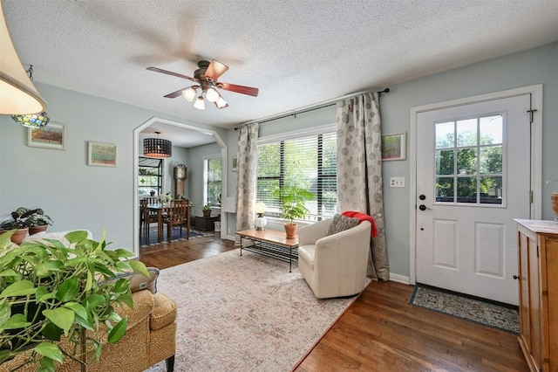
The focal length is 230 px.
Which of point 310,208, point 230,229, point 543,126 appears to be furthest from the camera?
point 230,229

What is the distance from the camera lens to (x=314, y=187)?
3.71 metres

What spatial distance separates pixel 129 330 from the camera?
1159mm

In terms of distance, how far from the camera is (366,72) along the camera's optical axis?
8.43 feet

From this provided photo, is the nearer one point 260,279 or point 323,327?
point 323,327

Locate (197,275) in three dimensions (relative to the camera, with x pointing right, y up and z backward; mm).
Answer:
(-1056, -1157, -2967)

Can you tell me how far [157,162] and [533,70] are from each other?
26.1 feet

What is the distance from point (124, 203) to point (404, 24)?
4117mm

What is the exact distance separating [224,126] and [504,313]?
4.91 m

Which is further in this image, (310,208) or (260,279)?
(310,208)

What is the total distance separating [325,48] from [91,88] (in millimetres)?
3060

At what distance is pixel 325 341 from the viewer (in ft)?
5.72

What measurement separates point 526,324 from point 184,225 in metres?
5.39

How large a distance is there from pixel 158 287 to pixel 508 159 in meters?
3.87

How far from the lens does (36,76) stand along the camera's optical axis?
2.69m

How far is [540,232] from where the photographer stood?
1285 millimetres

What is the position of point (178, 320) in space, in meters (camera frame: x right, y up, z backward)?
(-0.89, -1.18, -2.02)

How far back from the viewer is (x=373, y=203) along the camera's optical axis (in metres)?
2.88

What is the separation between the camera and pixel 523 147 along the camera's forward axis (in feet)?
7.04

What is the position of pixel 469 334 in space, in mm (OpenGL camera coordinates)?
(1515, -1182, -1822)

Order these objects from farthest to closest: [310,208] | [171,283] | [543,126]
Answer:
[310,208]
[171,283]
[543,126]

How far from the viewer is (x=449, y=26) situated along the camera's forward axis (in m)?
1.85

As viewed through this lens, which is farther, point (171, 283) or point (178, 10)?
point (171, 283)
